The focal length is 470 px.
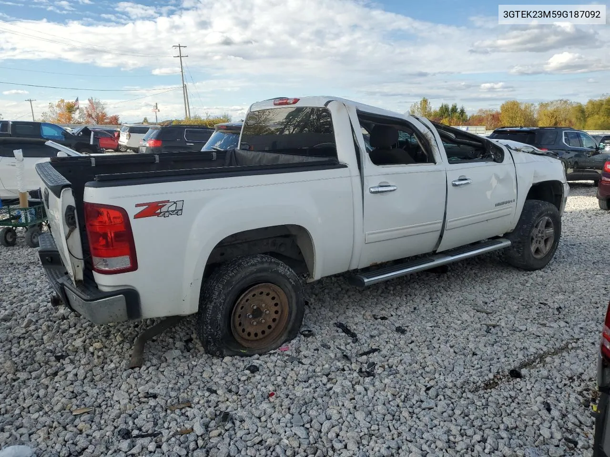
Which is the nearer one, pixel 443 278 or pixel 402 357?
pixel 402 357

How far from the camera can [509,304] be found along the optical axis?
479cm

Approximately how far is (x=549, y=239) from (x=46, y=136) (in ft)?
60.9

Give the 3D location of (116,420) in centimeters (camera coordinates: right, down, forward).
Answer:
(-120, 122, 298)

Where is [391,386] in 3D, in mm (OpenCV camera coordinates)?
(621, 1128, 3348)

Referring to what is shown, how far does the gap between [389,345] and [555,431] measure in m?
1.39

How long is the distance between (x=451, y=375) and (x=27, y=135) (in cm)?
1985

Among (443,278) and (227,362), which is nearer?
(227,362)

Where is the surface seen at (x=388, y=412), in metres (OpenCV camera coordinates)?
(0.55, 1.20, 3.07)

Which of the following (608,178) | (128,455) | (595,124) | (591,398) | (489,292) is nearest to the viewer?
(128,455)

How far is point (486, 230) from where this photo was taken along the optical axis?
5180mm

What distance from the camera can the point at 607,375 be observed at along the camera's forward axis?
206cm

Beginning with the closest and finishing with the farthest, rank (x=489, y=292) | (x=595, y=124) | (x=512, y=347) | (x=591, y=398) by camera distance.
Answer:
(x=591, y=398)
(x=512, y=347)
(x=489, y=292)
(x=595, y=124)

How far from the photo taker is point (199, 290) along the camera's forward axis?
132 inches

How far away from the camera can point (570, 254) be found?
21.6 feet

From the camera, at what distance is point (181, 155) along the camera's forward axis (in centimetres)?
514

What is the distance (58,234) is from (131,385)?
4.09ft

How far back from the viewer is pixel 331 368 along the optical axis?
360 centimetres

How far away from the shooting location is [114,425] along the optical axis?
2930 millimetres

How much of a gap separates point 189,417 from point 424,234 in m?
2.68

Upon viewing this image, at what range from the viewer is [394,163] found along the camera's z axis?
4383 mm

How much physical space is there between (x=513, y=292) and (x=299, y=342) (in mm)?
2617

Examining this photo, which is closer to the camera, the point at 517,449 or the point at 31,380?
the point at 517,449
